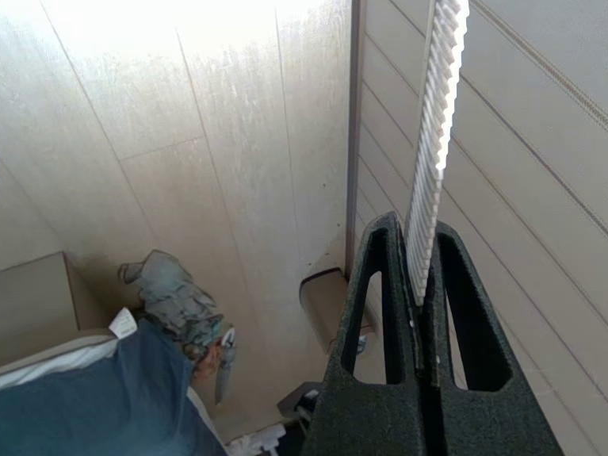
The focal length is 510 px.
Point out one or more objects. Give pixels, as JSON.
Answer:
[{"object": "slim white plastic comb", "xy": [437, 113]}]

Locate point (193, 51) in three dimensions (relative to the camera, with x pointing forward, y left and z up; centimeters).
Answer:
(105.6, 21.2, 34.8)

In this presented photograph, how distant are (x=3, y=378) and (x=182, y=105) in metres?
0.635

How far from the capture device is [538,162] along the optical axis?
2.289 ft

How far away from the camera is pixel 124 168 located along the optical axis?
1189 mm

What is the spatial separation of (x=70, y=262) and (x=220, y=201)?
1.266 ft

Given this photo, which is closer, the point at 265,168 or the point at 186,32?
the point at 186,32

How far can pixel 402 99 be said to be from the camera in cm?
102.9

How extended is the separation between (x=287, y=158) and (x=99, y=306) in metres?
0.618

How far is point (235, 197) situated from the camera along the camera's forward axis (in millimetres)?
1374

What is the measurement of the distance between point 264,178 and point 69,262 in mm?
510

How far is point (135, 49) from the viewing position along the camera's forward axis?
1015 millimetres

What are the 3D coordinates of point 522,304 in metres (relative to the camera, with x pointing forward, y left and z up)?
(0.853, -0.384, -0.133)

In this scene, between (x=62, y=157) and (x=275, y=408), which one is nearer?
(x=62, y=157)

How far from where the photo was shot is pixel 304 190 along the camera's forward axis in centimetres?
145.3

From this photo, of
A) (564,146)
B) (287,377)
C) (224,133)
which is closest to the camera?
(564,146)

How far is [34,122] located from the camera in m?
1.045

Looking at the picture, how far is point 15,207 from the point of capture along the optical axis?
1.159m
